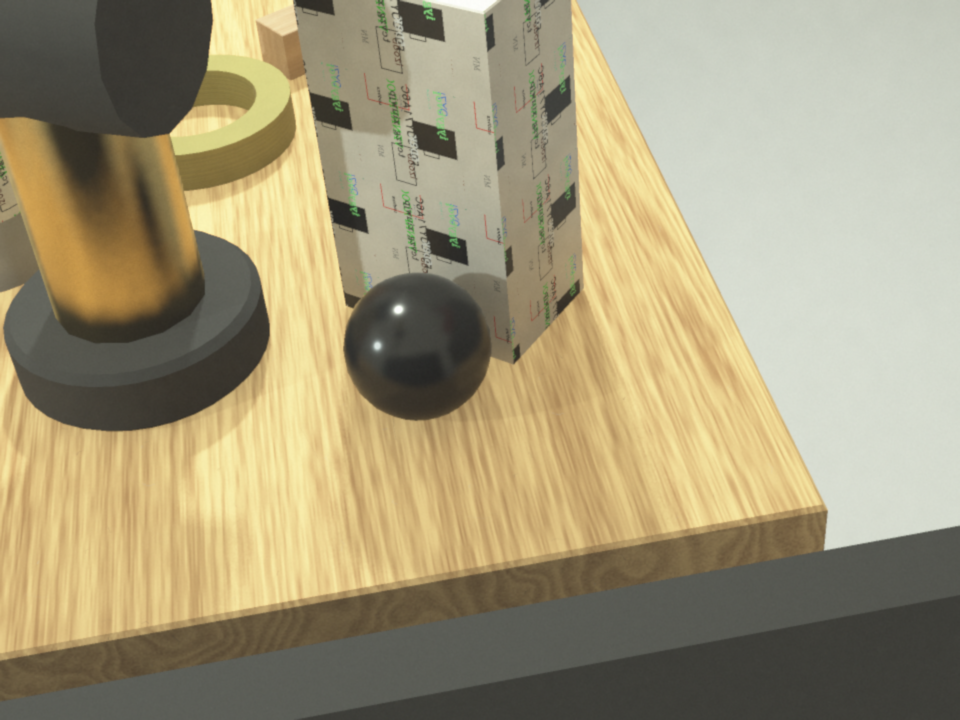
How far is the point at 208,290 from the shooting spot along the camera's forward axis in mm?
717

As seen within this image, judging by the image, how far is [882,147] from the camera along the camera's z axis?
89.78 inches

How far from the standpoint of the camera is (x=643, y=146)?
2.786ft

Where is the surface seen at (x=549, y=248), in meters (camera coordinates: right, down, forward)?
(0.033, -0.053, 0.705)

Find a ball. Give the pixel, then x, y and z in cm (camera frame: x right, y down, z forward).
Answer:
[417,346], at (-2.7, -0.6, 64.1)

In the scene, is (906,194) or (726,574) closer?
(726,574)

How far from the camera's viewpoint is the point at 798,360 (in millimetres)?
1917

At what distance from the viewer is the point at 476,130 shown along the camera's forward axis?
63.3 centimetres

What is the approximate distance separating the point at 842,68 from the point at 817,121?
0.570ft

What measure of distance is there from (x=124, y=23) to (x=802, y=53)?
2.087 m

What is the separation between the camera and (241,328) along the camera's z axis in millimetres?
698

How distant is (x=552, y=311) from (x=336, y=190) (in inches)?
4.70

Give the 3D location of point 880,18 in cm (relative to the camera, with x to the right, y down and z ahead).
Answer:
(69.3, -59.1, 259.1)

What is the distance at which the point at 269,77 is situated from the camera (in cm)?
89.6

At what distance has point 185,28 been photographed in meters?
0.631

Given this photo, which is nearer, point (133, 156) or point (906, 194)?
point (133, 156)

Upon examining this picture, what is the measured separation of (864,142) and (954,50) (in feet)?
1.083

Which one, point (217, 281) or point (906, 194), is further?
point (906, 194)
